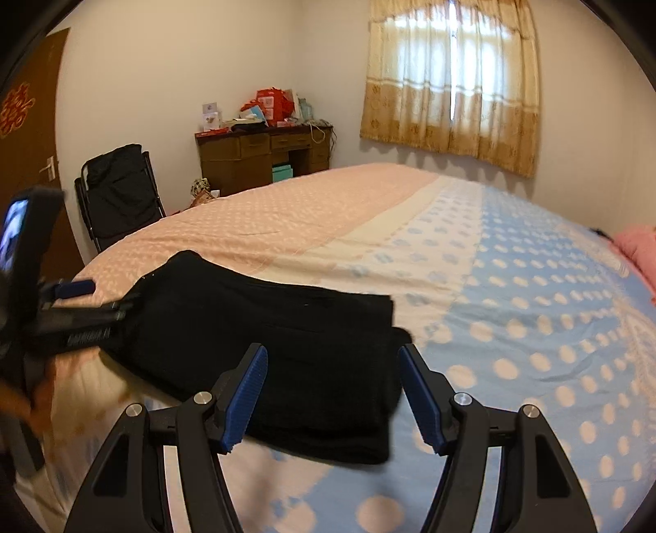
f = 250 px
3D dist pixel x=431, y=77 to pixel x=429, y=361: 85.3 inches
camera-to-pixel x=454, y=354 distance: 8.7 inches
camera-nearest of pixel x=422, y=306 and pixel x=463, y=135: pixel x=422, y=306
pixel x=430, y=240 distance from lens: 16.9 inches
farthest of pixel x=431, y=77 and pixel x=149, y=347: pixel x=431, y=77
lens-to-pixel x=429, y=361 distance: 8.5 inches
